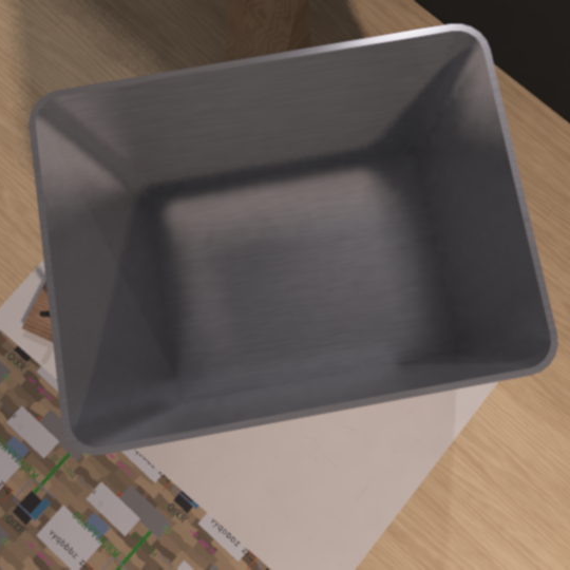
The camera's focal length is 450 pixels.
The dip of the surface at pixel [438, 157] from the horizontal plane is 90 deg.
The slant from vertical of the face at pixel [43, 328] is 90 deg.
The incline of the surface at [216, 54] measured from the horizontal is 0 deg.
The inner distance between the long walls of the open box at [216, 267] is 25 cm.
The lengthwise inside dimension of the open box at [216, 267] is 34 cm.
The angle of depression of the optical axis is 82 deg.
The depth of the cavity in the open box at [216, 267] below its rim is 23 cm.
